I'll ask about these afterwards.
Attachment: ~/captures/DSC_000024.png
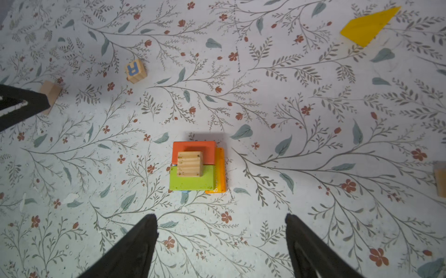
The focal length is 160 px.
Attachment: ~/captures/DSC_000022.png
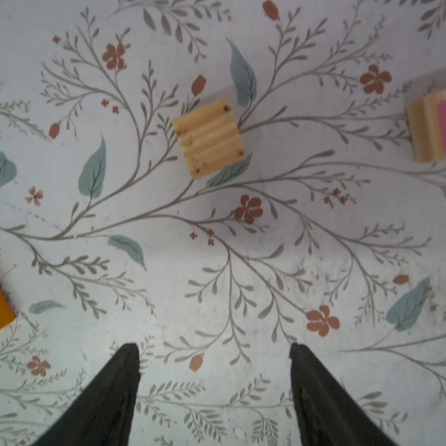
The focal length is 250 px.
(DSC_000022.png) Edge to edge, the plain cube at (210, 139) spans 2.9 centimeters.
